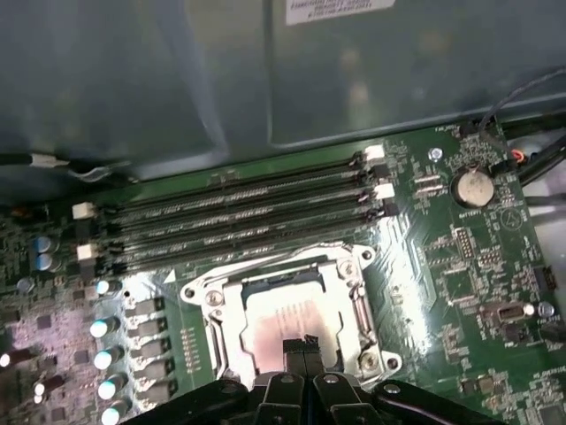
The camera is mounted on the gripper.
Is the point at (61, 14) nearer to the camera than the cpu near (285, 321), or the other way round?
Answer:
The point at (61, 14)
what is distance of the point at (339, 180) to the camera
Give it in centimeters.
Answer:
18.9 cm
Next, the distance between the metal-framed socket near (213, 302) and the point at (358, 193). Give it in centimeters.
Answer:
9.4 cm
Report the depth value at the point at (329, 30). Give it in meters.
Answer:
0.100 m
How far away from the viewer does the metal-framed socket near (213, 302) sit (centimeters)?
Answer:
17.5 cm
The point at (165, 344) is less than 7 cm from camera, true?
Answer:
No
